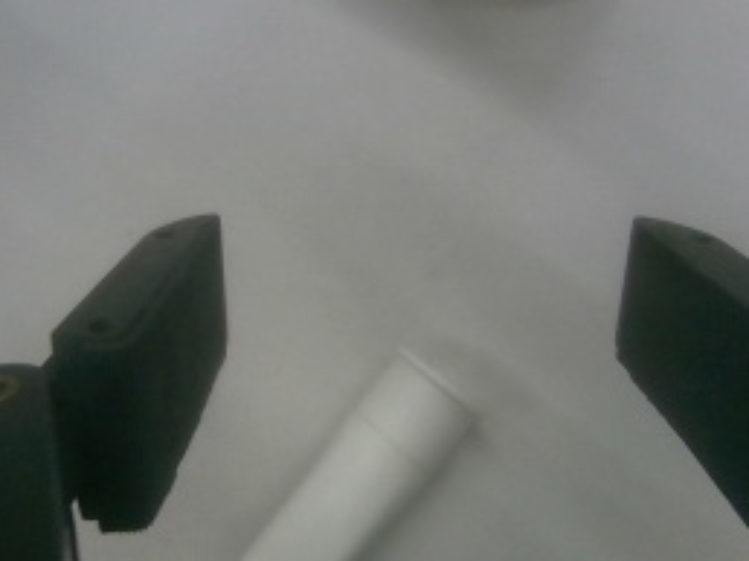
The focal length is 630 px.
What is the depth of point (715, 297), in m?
0.077
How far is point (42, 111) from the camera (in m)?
0.208
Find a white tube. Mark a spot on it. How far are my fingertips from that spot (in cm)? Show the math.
Where the fingertips would meet: pixel (414, 249), depth ~ 11.2 cm
White tube: pixel (402, 431), depth ~ 14.2 cm
Ahead = object depth - fingertip depth = 14.2 - 11.2 = 3.0 cm
Right of the fingertips ~ 0.0 cm
Down from the fingertips ~ 4.3 cm
Distance = sqrt(ahead**2 + right**2 + down**2) = sqrt(3.0**2 + 0.0**2 + 4.3**2) = 5.2 cm
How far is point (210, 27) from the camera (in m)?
0.213
